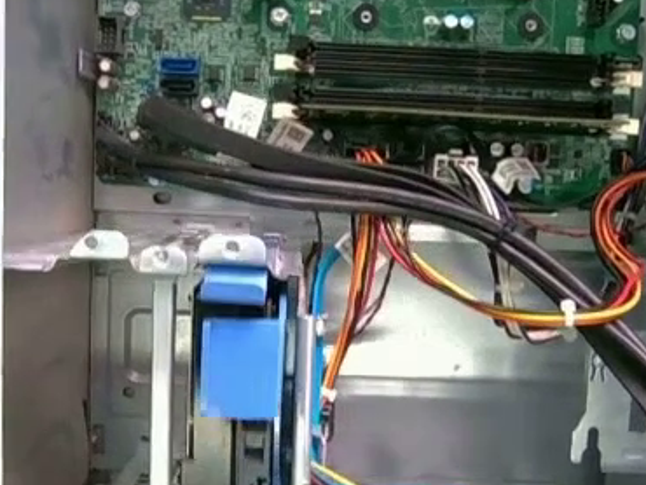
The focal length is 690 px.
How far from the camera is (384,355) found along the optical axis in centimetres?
34.1

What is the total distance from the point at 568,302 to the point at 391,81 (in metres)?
0.127

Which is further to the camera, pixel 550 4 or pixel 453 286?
pixel 550 4

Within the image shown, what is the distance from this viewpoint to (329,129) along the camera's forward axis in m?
0.308

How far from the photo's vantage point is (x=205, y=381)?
0.587 ft

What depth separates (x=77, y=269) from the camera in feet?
1.018

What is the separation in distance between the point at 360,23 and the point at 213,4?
6.6 cm

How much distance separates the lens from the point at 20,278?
0.245 m

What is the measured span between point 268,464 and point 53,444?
0.128 m

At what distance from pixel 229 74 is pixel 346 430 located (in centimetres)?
18.0

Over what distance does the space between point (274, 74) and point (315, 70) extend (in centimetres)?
2.0

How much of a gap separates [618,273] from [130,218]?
216 mm

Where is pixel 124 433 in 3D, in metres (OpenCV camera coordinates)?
(-0.097, 0.094, 0.336)

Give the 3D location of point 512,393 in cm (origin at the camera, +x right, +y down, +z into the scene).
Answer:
(9.4, 7.5, 34.5)

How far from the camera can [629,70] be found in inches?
11.79

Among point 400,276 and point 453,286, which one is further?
point 400,276

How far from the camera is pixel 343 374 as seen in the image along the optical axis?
0.340 meters

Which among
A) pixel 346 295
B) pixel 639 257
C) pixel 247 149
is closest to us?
pixel 247 149

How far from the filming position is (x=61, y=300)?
290 mm

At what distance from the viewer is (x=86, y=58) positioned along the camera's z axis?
11.63 inches

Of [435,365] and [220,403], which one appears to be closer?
[220,403]

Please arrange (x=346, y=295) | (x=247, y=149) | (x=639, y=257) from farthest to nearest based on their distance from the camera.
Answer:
(x=346, y=295) > (x=639, y=257) > (x=247, y=149)

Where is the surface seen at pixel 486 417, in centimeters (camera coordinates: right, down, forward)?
(8.1, 8.7, 34.5)
